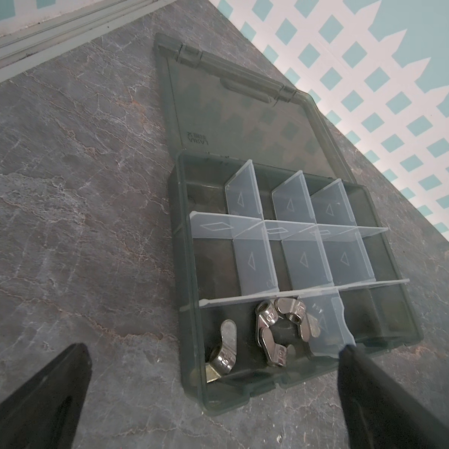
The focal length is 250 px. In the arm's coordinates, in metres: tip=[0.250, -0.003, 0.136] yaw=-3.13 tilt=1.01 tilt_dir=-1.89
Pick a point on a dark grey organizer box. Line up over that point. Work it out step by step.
Dark grey organizer box: at (234, 114)
Spot straight below the gripper: (131, 357)
Error right in the image ≈ 0.108 m
Error up in the image ≈ 0.292 m
Image right, in the arm's axes = (cos(yaw), sin(yaw)) = (cos(-3.13), sin(-3.13)) = (-1.000, -0.012)
Image up, in the arm's axes = (-sin(yaw), cos(yaw)) = (0.012, -1.000)
Move = error right × image right + error up × image up = 0.108 × (-1.000, -0.012) + 0.292 × (0.012, -1.000) = (-0.104, -0.293) m
Target = tip + move = (0.250, -0.003) + (-0.104, -0.293) = (0.146, -0.296) m
Length of the move = √((-0.104)² + (-0.293)²) = 0.311 m
Lined up before moving (within 0.02 m)? 0.311 ≥ 0.02, so no
